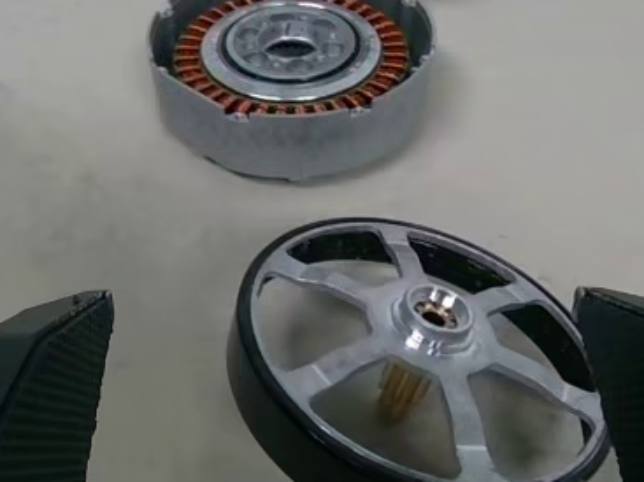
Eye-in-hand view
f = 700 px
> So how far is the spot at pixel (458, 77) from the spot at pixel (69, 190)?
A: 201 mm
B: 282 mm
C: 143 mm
C
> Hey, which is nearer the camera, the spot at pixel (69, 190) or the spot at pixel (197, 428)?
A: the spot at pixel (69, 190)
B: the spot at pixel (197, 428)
B
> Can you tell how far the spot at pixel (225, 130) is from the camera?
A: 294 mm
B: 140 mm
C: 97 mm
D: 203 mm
D
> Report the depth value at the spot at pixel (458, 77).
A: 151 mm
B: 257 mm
B
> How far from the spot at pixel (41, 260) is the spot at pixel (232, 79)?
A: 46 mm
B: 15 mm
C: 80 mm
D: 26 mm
C
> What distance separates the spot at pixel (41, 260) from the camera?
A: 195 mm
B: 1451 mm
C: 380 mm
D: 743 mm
A
